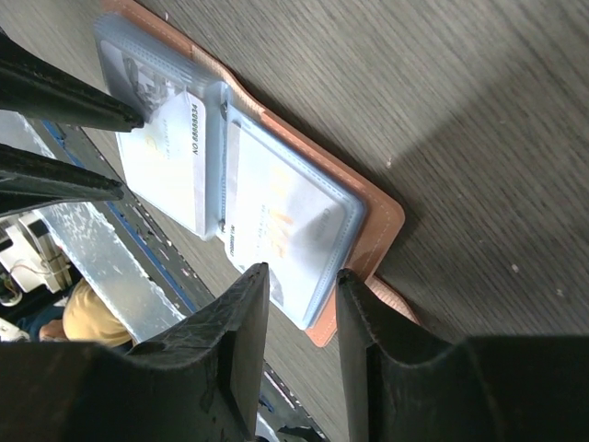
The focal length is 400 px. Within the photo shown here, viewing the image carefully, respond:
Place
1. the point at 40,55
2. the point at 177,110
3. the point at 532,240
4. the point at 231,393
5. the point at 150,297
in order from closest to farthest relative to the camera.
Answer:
the point at 231,393 < the point at 532,240 < the point at 177,110 < the point at 40,55 < the point at 150,297

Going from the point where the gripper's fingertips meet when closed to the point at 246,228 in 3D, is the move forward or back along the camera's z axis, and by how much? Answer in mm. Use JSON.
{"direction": "forward", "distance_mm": 24}

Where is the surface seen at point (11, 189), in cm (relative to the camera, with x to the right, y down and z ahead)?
(-11.6, -1.3, 16.6)

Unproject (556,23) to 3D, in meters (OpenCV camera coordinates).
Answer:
(0.048, -0.036, 0.071)

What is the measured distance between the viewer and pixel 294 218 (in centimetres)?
14.2

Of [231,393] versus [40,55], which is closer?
[231,393]

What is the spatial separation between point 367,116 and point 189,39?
0.265 feet

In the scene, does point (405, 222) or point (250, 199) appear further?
point (250, 199)

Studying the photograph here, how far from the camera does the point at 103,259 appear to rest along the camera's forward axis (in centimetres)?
51.4

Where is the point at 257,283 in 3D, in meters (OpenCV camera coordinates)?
(-0.011, 0.019, 0.121)

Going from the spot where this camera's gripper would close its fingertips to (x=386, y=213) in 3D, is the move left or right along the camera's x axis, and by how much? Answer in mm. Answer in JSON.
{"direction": "right", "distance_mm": 24}

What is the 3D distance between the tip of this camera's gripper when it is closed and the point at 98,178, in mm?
86

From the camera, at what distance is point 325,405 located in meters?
0.259

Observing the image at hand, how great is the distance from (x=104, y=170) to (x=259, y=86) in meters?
0.223

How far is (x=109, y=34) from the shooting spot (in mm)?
154

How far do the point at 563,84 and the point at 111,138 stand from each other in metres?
0.258

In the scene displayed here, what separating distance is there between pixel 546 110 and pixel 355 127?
51 millimetres

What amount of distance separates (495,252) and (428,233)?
2.0 centimetres

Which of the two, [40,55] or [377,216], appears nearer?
[377,216]

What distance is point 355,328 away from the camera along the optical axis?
3.61 inches

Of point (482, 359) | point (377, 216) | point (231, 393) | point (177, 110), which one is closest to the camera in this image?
point (482, 359)

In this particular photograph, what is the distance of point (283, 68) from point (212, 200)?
0.079 m

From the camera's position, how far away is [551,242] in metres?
0.093

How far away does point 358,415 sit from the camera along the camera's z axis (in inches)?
3.28

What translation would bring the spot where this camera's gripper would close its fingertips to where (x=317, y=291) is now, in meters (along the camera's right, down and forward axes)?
(0.007, 0.008, 0.009)

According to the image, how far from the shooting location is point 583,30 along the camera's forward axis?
6.9 cm

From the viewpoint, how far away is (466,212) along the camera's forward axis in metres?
0.106
